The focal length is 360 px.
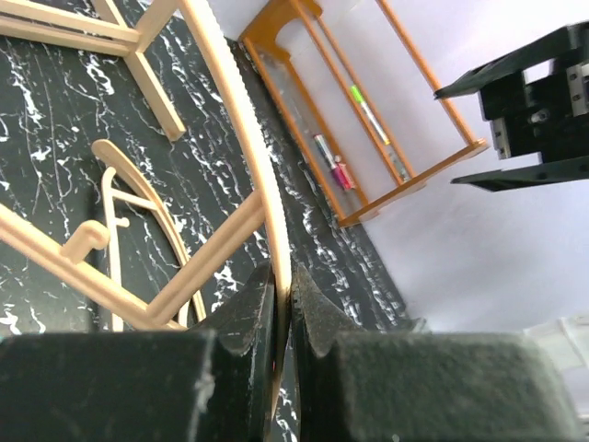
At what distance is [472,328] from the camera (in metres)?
0.82

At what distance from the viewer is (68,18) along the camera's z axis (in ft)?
1.26

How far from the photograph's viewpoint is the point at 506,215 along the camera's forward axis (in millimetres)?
754

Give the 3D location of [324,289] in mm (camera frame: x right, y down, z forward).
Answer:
(61, 110, 603)

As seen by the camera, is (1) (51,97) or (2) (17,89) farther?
(1) (51,97)

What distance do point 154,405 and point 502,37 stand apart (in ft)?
3.00

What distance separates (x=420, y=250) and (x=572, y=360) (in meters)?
0.41

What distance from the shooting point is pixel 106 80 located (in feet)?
1.45

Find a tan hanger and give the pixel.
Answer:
(244, 120)

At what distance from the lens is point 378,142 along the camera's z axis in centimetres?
68.7

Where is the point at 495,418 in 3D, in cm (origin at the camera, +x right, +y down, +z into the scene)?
(1.7, 1.6, 2.9)

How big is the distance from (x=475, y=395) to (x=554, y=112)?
0.43 m

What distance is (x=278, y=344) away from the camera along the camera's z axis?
117 millimetres

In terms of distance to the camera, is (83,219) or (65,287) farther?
(83,219)

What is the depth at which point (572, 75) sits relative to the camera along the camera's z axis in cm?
34.1

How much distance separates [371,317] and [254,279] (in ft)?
2.00

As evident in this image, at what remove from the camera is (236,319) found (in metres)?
0.09

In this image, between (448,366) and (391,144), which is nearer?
(448,366)
